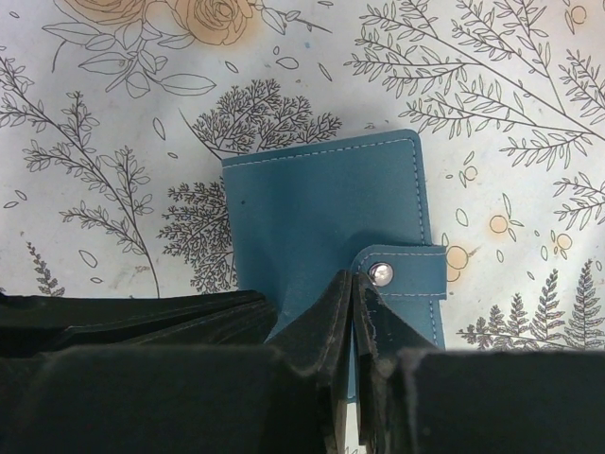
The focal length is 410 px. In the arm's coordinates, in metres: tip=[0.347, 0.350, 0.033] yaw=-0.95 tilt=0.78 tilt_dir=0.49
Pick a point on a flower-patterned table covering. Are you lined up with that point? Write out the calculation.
Flower-patterned table covering: at (587, 144)
Going straight down, the gripper lands at: (344, 268)
Gap right in the image ~ 0.111 m
Gap up in the image ~ 0.054 m
Image right, in the arm's axes = (cos(yaw), sin(yaw)) = (cos(-0.95), sin(-0.95)) = (0.582, -0.813)
Image up, in the arm's axes = (-sin(yaw), cos(yaw)) = (0.813, 0.582)
Move = gap right * image right + gap up * image up = 0.111 * (0.582, -0.813) + 0.054 * (0.813, 0.582) = (0.109, -0.059) m
Target = tip + move = (0.347, 0.350) + (0.109, -0.059) = (0.456, 0.291) m
Distance to move = sqrt(0.109**2 + (-0.059)**2) = 0.124 m
Lined up (within 0.02 m)? 0.124 >= 0.02, so no
